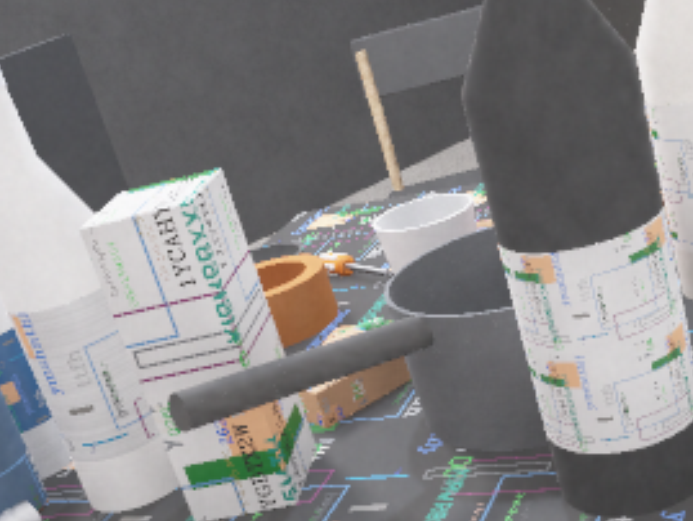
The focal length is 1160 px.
<question>For the point at <14, 481> and the point at <593, 207>, whose distance to the camera is larger? Answer in JSON.</question>
<answer>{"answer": "point at <14, 481>"}</answer>
<question>What is the depth value of the point at <614, 468> in m? Answer in JSON.</question>
<answer>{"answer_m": 0.597}</answer>
<question>In three-dimensional space, how far apart are the point at <593, 207> and the point at <14, 481> in m? Answer in JSON.</question>
<answer>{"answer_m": 0.465}</answer>
<question>What is the true 3D distance from the point at <307, 225> to the point at <676, 352> in m? Answer in JSON.</question>
<answer>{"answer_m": 0.809}</answer>
